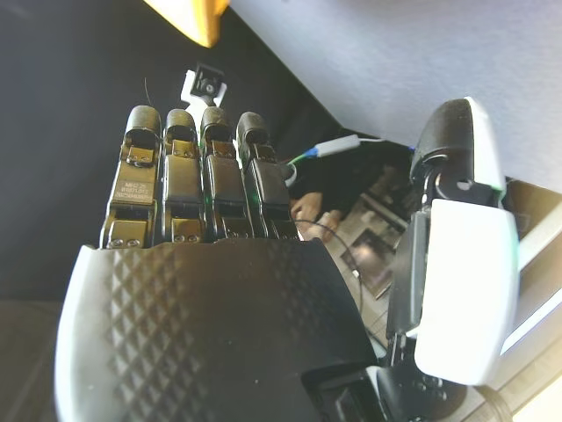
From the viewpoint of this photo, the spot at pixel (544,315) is 16.0 inches away.
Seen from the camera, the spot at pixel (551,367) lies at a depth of 14.4 inches.
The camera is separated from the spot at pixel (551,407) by 13.7 inches.
